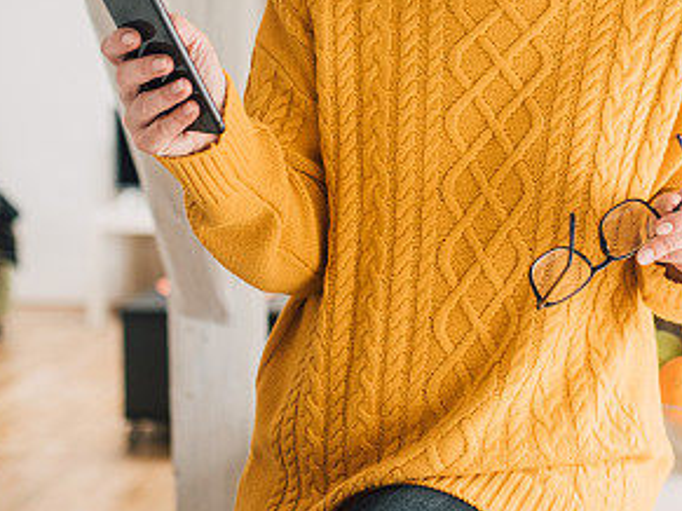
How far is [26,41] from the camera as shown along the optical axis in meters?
6.95

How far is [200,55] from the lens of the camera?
130cm

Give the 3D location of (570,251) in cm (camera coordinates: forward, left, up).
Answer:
(136, -22, 0)

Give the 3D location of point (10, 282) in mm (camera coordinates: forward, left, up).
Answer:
(6731, 1456, -110)

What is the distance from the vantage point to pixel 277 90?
1.49 m

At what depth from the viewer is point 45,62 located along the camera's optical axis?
695cm

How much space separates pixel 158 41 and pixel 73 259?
232 inches

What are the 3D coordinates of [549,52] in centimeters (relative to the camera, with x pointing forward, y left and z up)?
(140, -21, 20)

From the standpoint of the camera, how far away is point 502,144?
4.60ft

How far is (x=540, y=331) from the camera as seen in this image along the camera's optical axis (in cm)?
138

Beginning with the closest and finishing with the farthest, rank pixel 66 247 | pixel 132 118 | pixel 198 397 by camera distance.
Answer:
pixel 132 118, pixel 198 397, pixel 66 247

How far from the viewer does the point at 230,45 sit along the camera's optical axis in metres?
2.35

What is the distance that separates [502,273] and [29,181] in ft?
19.4

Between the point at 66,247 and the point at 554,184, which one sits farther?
the point at 66,247

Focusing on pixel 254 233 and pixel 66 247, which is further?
pixel 66 247

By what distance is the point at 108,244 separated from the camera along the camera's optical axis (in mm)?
6660

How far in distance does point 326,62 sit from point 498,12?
181 mm

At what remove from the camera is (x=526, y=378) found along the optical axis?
54.3 inches

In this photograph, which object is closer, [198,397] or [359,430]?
[359,430]

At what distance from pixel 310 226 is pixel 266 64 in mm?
184

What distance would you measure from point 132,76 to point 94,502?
294 cm

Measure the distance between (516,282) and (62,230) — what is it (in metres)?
5.83

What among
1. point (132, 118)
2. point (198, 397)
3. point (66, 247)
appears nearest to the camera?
point (132, 118)
